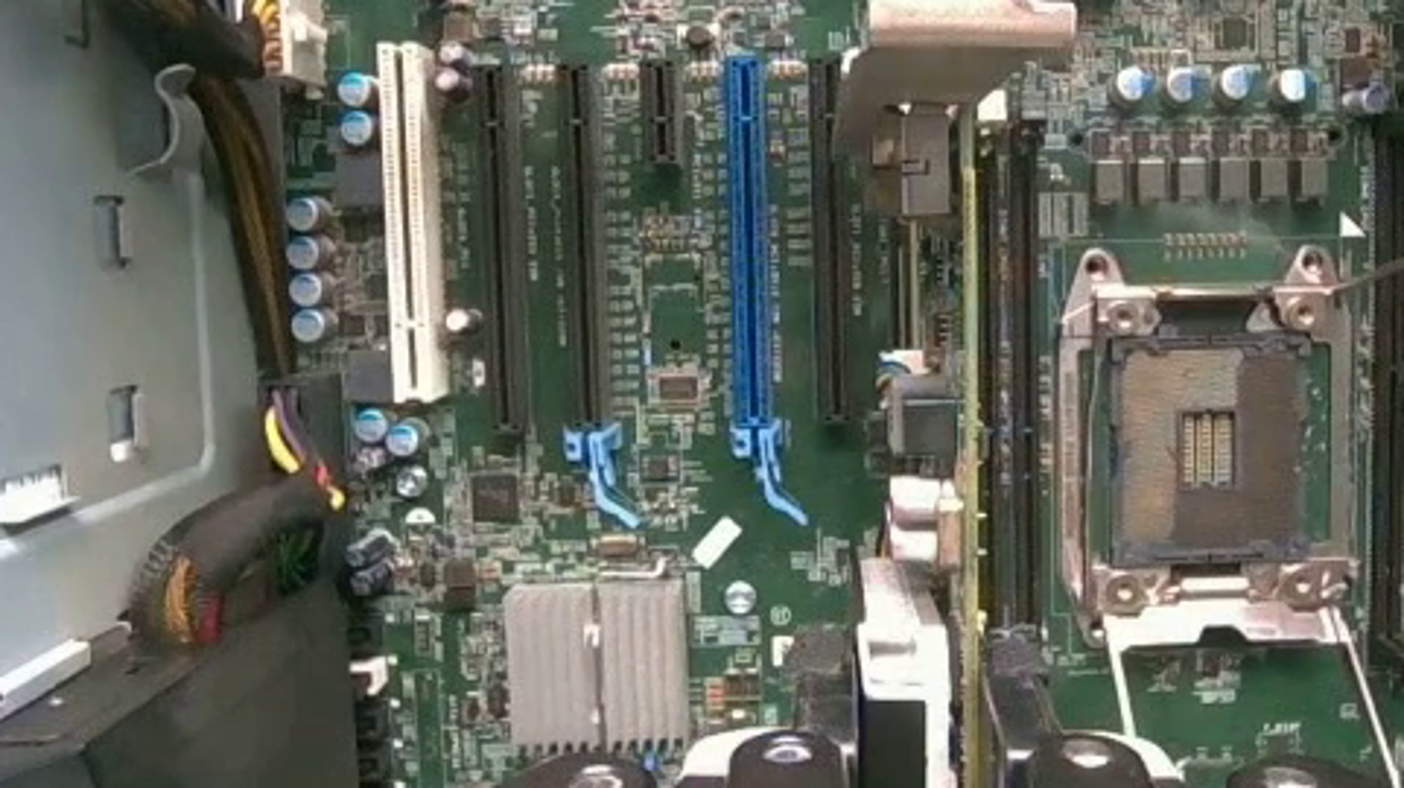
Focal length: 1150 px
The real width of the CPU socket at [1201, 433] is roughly 3.0 in.
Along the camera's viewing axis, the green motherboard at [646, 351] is 11.4 in out.
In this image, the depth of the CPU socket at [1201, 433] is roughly 11.6 in.
